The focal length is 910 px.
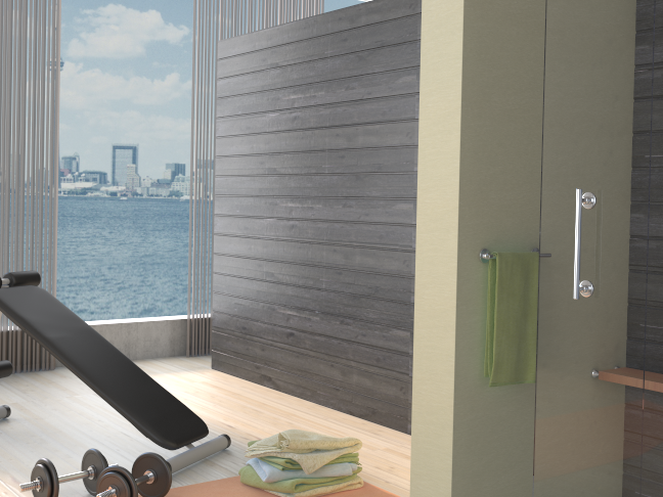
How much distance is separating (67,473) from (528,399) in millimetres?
1879

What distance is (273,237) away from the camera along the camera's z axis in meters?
5.36

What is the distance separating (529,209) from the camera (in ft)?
9.88

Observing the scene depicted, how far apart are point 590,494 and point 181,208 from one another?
33.0m

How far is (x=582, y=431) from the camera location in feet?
8.12

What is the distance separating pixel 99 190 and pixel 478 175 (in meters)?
33.0

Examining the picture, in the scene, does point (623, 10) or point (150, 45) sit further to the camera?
point (150, 45)

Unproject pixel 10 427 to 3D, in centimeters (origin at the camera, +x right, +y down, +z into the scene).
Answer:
(-153, 85, 441)

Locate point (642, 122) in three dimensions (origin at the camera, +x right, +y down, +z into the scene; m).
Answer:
(0.80, -0.33, 2.30)

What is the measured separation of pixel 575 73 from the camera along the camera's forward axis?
2473 mm

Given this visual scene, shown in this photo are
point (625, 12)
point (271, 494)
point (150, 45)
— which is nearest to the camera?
point (625, 12)

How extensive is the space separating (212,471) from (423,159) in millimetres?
1644

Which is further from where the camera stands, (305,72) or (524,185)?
(305,72)

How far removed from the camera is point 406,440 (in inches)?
169

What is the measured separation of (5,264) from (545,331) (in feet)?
13.2

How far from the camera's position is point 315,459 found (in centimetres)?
342

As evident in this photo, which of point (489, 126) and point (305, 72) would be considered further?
point (305, 72)

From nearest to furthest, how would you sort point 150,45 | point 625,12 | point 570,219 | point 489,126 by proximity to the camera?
point 625,12, point 570,219, point 489,126, point 150,45

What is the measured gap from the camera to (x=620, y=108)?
7.73 feet

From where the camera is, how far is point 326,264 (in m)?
4.93

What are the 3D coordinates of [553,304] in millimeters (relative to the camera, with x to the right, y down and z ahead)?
(627, 158, 2554)

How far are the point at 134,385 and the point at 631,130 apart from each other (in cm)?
251

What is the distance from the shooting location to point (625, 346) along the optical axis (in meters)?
2.36
